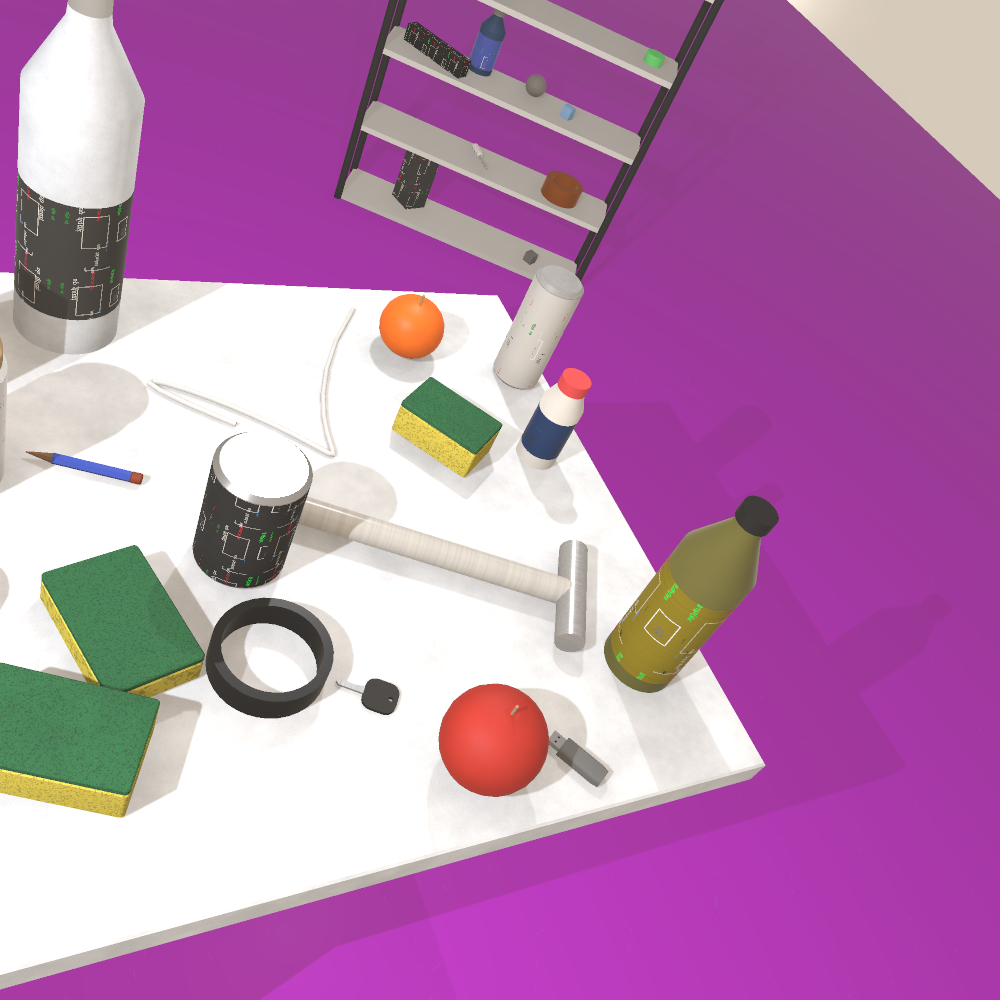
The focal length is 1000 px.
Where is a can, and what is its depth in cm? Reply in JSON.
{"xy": [538, 326], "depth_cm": 103.4}
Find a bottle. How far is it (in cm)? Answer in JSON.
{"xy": [689, 598], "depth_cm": 79.0}
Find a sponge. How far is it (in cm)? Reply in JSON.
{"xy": [121, 623], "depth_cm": 70.6}
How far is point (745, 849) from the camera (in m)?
1.912
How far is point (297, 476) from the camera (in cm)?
74.7
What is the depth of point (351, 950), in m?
1.529
